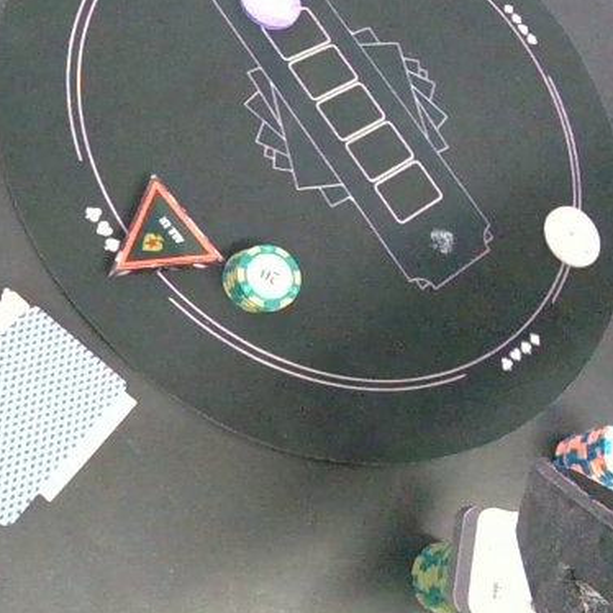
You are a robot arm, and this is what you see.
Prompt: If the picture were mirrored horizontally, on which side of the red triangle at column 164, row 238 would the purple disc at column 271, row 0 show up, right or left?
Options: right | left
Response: left

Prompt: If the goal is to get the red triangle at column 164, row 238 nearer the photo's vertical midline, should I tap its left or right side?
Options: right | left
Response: left

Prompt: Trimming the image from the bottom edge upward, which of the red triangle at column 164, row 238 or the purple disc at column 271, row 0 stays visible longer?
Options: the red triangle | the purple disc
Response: the purple disc

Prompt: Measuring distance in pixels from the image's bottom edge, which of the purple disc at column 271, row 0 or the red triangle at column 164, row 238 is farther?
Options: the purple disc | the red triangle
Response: the purple disc

